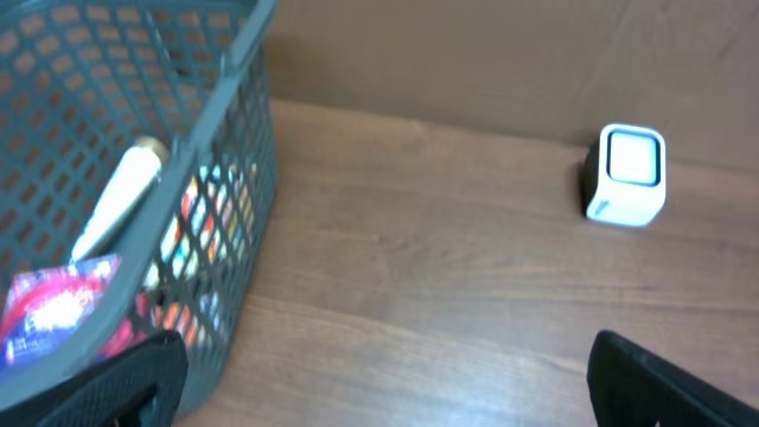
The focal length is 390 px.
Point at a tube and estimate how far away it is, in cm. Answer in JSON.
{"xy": [119, 195], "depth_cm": 48.1}
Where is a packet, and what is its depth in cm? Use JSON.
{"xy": [53, 310], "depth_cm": 37.6}
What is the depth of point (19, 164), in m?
0.410
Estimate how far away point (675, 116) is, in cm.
59.1
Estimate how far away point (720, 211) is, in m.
0.582
